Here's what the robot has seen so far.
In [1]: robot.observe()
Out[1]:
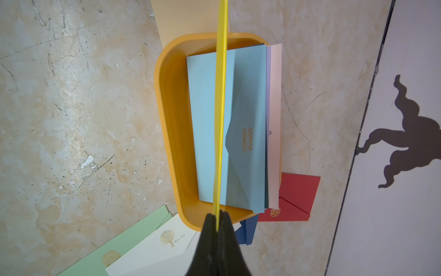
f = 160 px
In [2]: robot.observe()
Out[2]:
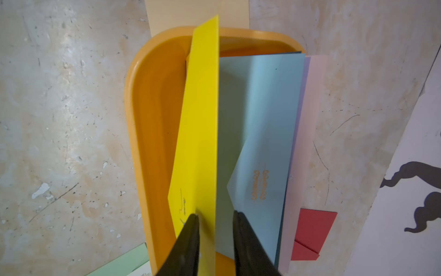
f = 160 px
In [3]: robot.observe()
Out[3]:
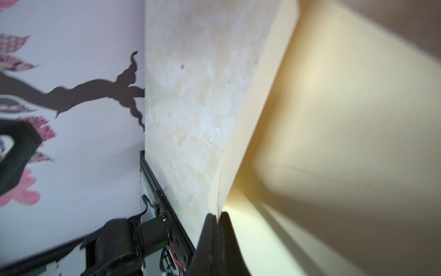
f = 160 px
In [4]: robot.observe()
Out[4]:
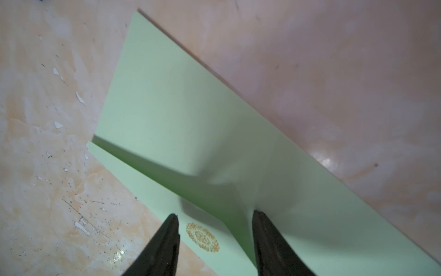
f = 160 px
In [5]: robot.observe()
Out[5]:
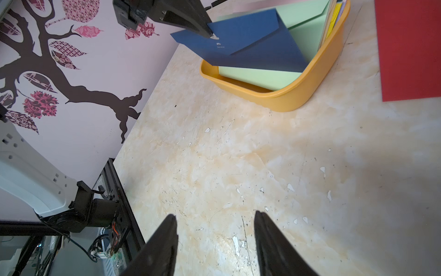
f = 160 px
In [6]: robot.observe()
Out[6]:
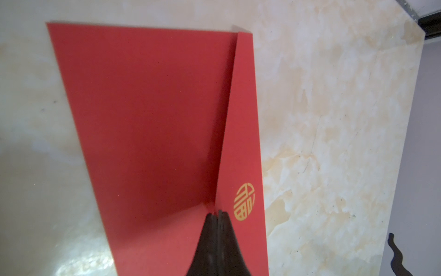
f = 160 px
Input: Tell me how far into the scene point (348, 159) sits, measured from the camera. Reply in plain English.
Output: The range from the camera to point (348, 159) is 8.1 inches.
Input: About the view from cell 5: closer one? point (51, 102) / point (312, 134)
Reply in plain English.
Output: When point (51, 102) and point (312, 134) are compared by distance to the camera, the closer is point (312, 134).
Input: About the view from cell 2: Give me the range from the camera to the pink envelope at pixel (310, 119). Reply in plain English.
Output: The distance from the camera to the pink envelope at pixel (310, 119) is 5.7 inches.
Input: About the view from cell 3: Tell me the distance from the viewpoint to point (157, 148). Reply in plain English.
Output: Point (157, 148) is at a depth of 16.9 inches.
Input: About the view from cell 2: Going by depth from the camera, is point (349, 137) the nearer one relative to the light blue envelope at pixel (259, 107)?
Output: No
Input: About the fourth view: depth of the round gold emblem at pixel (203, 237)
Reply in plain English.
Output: The distance between the lens and the round gold emblem at pixel (203, 237) is 4.7 inches.
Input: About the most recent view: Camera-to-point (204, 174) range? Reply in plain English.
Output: The distance between the camera and point (204, 174) comes out to 4.4 inches.
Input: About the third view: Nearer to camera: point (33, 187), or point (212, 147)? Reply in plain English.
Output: Between point (33, 187) and point (212, 147), the one closer to the camera is point (212, 147).
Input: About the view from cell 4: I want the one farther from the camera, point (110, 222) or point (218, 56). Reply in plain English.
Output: As for point (110, 222) and point (218, 56), the farther away is point (110, 222).
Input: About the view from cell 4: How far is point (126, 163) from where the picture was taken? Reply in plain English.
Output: From the look of it, point (126, 163) is 4.9 inches from the camera.
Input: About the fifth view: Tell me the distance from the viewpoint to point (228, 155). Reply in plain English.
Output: In camera coordinates, point (228, 155) has a depth of 11.4 inches.
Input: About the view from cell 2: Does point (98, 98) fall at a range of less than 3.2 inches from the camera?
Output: No
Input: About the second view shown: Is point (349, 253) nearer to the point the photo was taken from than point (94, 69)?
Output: No
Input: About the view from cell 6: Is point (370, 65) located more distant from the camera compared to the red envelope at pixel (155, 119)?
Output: Yes
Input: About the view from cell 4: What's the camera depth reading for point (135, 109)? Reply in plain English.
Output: The depth of point (135, 109) is 4.2 inches.
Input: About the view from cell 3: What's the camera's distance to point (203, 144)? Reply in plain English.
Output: The camera depth at point (203, 144) is 9.5 inches.
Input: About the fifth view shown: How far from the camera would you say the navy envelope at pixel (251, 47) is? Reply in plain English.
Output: The distance between the camera and the navy envelope at pixel (251, 47) comes out to 8.3 inches.
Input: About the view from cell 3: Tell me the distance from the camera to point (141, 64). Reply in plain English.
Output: Point (141, 64) lies at roughly 19.8 inches from the camera.
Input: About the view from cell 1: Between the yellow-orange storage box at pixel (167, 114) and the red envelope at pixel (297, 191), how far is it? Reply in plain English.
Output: Going straight from the red envelope at pixel (297, 191) to the yellow-orange storage box at pixel (167, 114) covers 13.5 inches.
